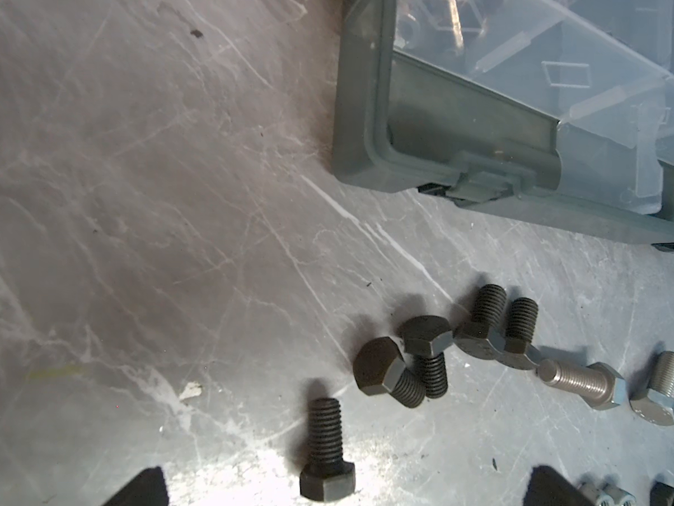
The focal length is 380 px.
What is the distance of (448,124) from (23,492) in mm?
220

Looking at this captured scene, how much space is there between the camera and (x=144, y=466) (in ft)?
0.440

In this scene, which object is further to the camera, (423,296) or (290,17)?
(423,296)

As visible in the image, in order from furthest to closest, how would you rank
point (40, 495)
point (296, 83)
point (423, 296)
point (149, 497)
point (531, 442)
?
point (531, 442), point (423, 296), point (296, 83), point (40, 495), point (149, 497)

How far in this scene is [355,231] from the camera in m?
0.172

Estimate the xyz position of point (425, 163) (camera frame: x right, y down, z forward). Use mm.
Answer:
(31, -29, 130)

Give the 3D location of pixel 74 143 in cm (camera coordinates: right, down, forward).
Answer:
(-8.8, -3.4, 13.1)

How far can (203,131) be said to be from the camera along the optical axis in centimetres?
14.8

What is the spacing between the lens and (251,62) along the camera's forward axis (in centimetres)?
15.6

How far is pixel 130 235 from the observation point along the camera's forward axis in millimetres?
136

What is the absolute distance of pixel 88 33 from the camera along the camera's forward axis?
135 millimetres

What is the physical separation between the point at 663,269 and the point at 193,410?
336 millimetres

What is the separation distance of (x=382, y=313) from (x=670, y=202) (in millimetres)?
263

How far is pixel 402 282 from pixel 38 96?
5.98 inches

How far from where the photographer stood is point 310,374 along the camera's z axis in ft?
0.527

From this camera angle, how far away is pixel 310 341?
0.529 ft

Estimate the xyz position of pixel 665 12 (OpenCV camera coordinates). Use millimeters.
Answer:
(156, -106, 180)

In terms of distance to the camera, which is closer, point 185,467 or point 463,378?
point 185,467

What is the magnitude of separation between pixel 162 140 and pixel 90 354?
0.075 metres

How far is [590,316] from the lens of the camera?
24.0 centimetres

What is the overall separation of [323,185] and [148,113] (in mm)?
70

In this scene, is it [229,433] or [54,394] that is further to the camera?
[229,433]

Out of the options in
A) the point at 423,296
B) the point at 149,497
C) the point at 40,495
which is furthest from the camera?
the point at 423,296
